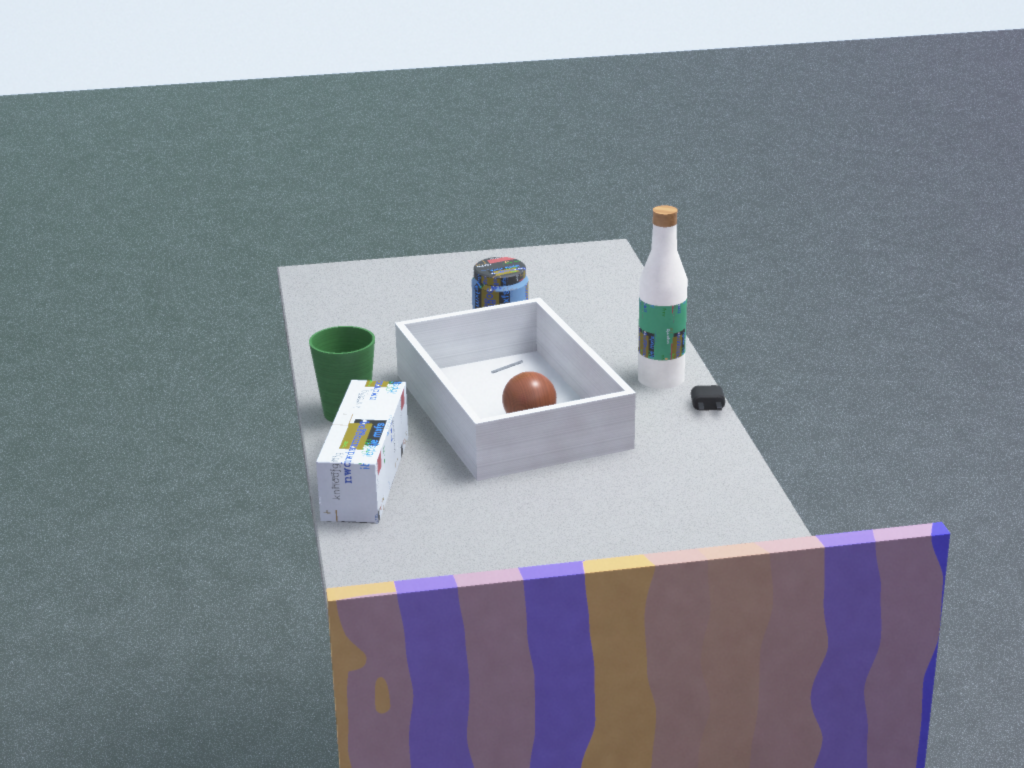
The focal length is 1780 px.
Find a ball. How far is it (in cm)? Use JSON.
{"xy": [528, 392], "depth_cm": 213.9}
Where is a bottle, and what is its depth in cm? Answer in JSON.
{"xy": [662, 307], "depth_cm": 221.9}
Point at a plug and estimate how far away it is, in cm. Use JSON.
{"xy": [707, 397], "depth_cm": 220.4}
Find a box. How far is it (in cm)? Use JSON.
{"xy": [362, 452], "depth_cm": 197.3}
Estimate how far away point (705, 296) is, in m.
4.75
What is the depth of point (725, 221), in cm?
523.2
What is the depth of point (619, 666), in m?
1.58
